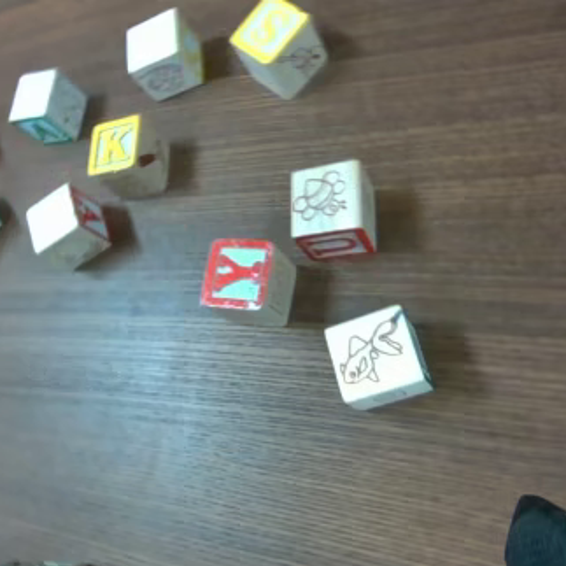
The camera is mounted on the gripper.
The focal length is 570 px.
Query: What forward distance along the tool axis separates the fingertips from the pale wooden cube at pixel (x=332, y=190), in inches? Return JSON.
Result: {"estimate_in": 6.3}
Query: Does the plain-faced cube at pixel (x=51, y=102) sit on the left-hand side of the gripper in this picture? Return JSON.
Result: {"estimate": true}
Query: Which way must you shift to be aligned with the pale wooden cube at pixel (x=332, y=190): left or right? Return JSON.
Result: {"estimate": "right"}
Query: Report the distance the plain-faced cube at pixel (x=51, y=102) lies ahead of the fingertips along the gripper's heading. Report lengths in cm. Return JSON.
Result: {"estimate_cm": 27.6}
